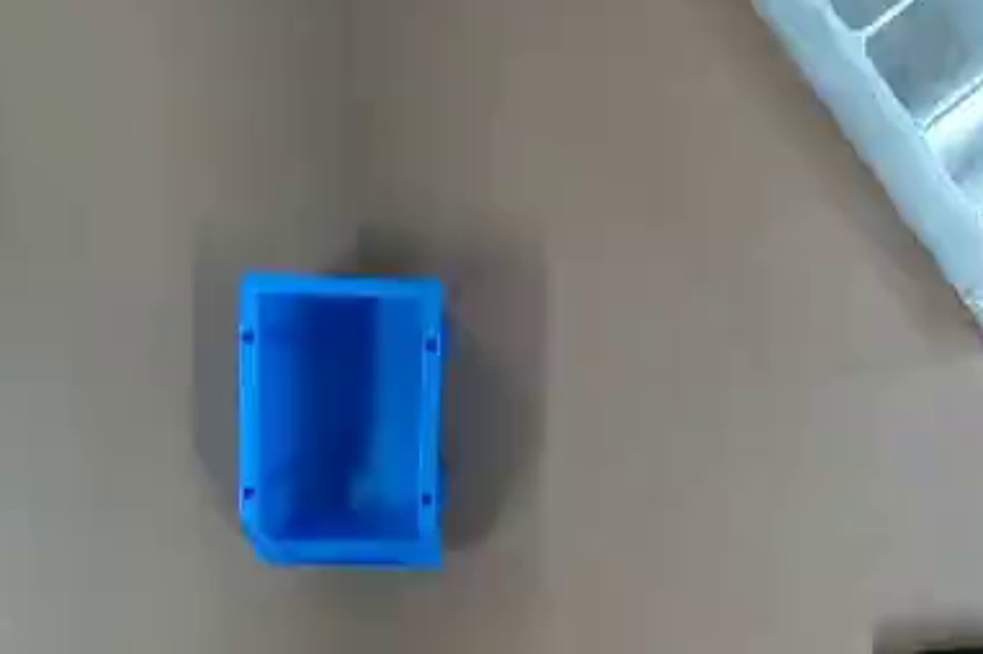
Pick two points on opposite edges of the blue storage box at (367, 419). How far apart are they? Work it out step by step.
Actual span ≈ 11.1 cm
Opposite edges: (240, 419), (438, 419)
Span in the image = 438 - 240 = 198 px
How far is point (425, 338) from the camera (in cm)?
56.1
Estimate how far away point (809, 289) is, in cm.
63.3
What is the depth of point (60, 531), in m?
0.651
